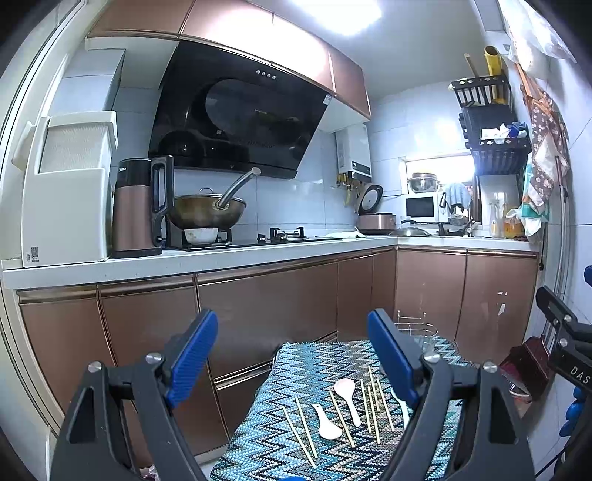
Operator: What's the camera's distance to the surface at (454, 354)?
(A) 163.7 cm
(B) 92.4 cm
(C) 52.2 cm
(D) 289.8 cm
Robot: (C) 52.2 cm
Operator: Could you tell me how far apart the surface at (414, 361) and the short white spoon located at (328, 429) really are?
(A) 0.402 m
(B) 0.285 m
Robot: (A) 0.402 m
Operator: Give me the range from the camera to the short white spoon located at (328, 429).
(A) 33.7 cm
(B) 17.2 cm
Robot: (A) 33.7 cm
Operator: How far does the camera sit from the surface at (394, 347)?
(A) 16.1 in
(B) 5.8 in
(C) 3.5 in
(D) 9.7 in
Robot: (C) 3.5 in
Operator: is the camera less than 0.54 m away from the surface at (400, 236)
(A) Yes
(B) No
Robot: (B) No
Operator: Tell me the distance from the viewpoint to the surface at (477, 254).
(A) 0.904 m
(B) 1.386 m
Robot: (A) 0.904 m
